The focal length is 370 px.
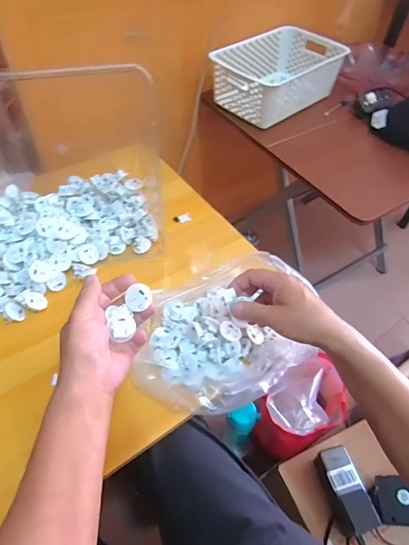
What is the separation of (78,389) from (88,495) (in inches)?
3.53

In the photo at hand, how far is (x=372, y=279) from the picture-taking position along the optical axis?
1.287 meters

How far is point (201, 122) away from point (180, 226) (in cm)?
46.1

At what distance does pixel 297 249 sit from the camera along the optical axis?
1054 millimetres

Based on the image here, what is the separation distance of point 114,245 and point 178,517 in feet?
1.364

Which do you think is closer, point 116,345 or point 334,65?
point 116,345

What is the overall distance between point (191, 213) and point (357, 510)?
59.5 centimetres

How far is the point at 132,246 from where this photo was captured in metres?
0.643

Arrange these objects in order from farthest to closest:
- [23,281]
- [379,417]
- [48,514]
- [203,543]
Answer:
[23,281], [203,543], [379,417], [48,514]

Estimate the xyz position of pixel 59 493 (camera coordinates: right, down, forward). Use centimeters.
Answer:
(-12.1, 18.4, 30.7)

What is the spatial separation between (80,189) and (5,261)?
0.178 meters

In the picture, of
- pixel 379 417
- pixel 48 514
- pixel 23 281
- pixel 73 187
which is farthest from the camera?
pixel 73 187

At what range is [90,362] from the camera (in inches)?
13.94

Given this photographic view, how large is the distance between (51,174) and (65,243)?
268mm

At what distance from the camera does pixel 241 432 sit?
78.9cm

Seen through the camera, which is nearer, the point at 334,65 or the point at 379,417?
the point at 379,417

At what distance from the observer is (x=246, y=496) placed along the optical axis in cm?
47.7

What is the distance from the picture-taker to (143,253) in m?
0.646

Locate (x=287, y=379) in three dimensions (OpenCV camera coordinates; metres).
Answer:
(0.202, 0.259, 0.891)

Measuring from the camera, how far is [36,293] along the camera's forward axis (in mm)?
574

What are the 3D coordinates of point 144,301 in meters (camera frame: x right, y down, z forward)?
(-0.071, 0.034, 0.437)

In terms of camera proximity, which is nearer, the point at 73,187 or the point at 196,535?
the point at 196,535

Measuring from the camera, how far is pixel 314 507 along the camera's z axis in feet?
2.174
